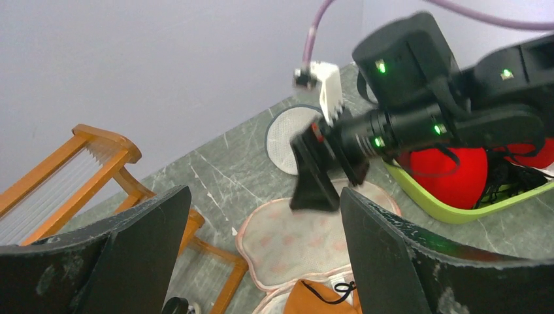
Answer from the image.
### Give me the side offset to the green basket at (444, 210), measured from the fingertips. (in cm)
27.9 cm right.

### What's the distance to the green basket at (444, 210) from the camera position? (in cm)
45.6 cm.

